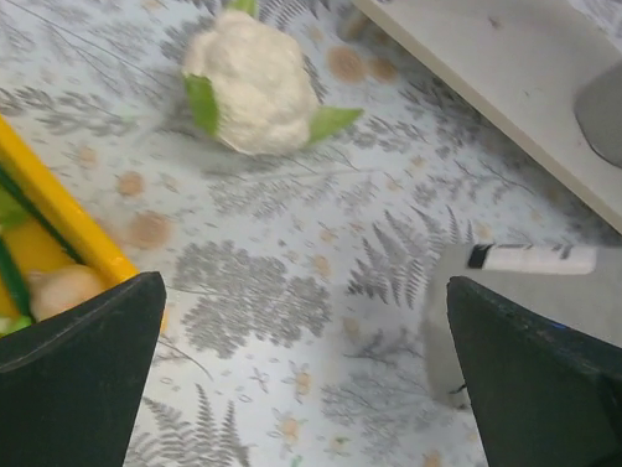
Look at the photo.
**Question:** Please report the distance between the lens and pixel column 229, row 206.
**Answer:** 39.6cm

**Question:** How far does the camera sit from pixel column 456, row 389?
**Answer:** 28.9cm

**Question:** From pixel column 564, row 423, how far is pixel column 229, row 206?
**Answer:** 33.6cm

**Question:** Give me the depth of pixel column 84, row 466.
**Answer:** 10.0cm

**Question:** Camera distance of pixel column 433, row 167?
**Answer:** 48.5cm

**Question:** How far back from the lens is pixel column 407, row 165?
**Answer:** 47.3cm

**Question:** whats closer to the camera pixel column 405, row 380 or pixel column 564, row 423
**Answer:** pixel column 564, row 423

